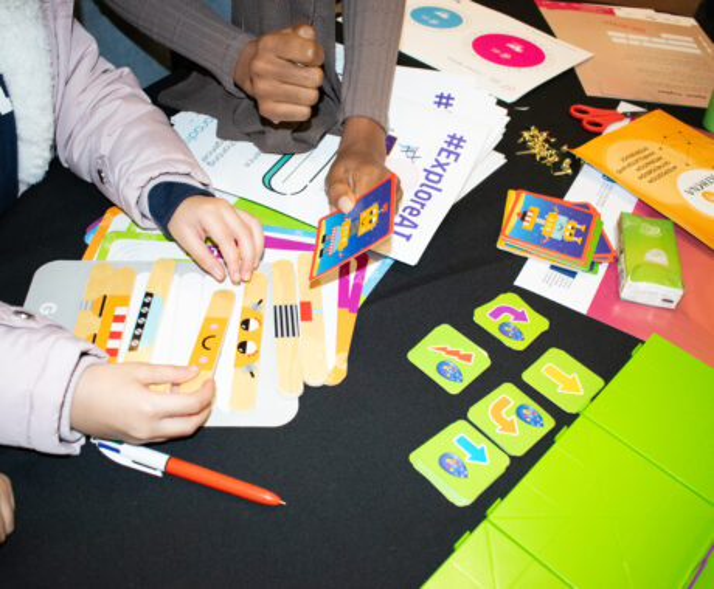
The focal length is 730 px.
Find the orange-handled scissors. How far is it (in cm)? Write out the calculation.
Position in the image: (596, 117)
Edges: (570, 113), (634, 113)
Span in pixels = 634 - 570 = 64 px
True span ≈ 6.9 cm
Depth = focal length * true span / span in pixels = 730 * 6.9 / 64 = 78.7 cm
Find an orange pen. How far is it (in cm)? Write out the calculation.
Position in the image: (183, 470)
Edges: (92, 440), (284, 502)
Span in pixels = sqrt((284 - 92)^2 + (502 - 440)^2) = 202 px
True span ≈ 13.6 cm
Depth = focal length * true span / span in pixels = 730 * 13.6 / 202 = 49.1 cm
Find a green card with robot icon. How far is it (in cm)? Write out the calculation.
Position in the image: (460, 462)
Edges: (412, 453), (503, 470)
Span in pixels = sqrt((503 - 412)^2 + (470 - 453)^2) = 93 px
True span ≈ 6.5 cm
Depth = focal length * true span / span in pixels = 730 * 6.5 / 93 = 51.0 cm
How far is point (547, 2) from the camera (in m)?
0.991
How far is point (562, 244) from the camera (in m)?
0.644
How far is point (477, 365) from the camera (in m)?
0.564
